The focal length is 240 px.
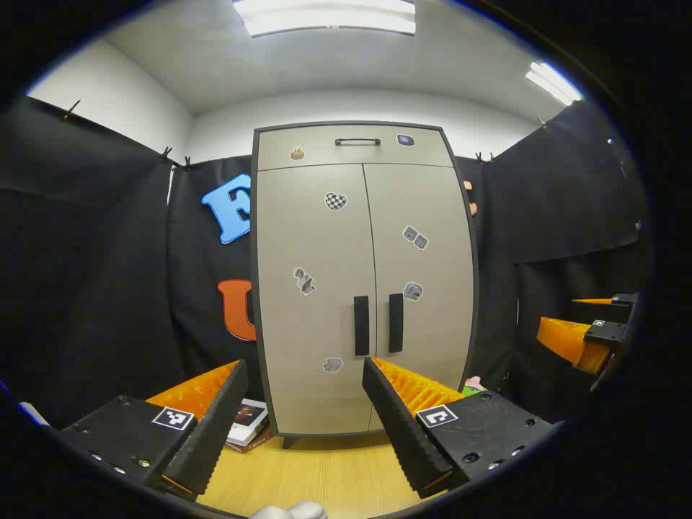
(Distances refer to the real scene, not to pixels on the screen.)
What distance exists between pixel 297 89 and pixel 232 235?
140.5 cm

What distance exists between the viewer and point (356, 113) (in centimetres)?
125.8

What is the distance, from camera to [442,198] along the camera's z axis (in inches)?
20.38

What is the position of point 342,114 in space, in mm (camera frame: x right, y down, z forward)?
(21, -1092, 1251)

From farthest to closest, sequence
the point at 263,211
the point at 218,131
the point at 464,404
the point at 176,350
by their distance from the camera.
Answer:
the point at 218,131
the point at 176,350
the point at 263,211
the point at 464,404

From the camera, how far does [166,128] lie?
97.1cm

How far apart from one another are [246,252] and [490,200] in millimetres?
1149

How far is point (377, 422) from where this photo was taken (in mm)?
476

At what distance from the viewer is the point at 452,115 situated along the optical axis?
4.136 ft

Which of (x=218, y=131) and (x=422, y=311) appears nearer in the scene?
(x=422, y=311)

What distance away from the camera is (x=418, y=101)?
1241mm

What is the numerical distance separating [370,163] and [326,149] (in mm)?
111

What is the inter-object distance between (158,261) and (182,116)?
1.40 meters

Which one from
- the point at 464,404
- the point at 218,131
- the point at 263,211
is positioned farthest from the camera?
the point at 218,131

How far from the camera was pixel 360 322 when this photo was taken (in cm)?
45.8

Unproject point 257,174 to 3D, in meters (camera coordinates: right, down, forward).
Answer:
(-0.195, -0.225, 0.466)

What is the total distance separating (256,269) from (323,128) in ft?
1.40

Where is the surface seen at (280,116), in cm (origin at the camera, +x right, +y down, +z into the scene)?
(-39.2, -109.8, 122.2)

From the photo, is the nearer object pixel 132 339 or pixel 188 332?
pixel 132 339

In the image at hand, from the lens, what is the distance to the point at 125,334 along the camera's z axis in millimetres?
490

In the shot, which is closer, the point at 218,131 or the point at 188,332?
the point at 188,332

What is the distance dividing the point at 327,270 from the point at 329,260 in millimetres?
24

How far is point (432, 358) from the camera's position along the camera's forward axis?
503 mm
